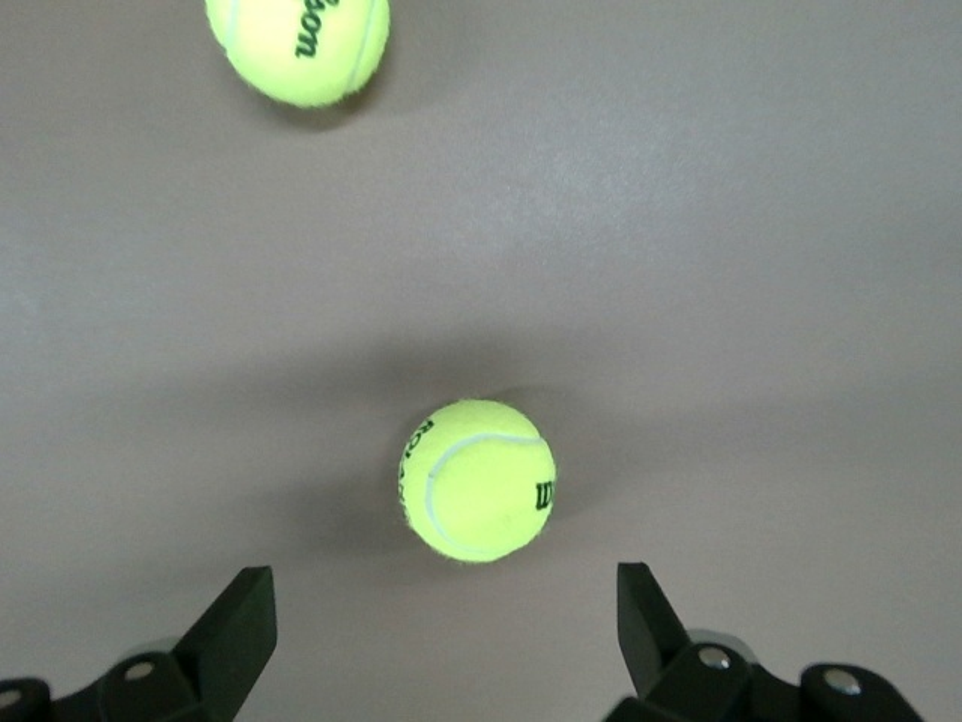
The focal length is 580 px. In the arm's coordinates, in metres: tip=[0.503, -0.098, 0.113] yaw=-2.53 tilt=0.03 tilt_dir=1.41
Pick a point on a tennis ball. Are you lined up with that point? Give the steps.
Tennis ball: pixel (475, 474)
Where the gripper would land: (458, 495)
Error right in the image: about 0.007 m
Error up in the image: about 0.008 m
Image right, in the arm's axes = (cos(yaw), sin(yaw)) = (cos(-2.53), sin(-2.53)) = (-0.819, -0.574)
Image up, in the arm's axes = (-sin(yaw), cos(yaw)) = (0.574, -0.819)
Move = error right * image right + error up * image up = 0.007 * (-0.819, -0.574) + 0.008 * (0.574, -0.819) = (-0.001, -0.011) m
Goal = tip + move = (0.503, -0.098) + (-0.001, -0.011) = (0.502, -0.109) m
Length of the move = sqrt((-0.001)^2 + (-0.011)^2) = 0.011 m
Lined up (within 0.02 m)? 0.011 < 0.02, so yes
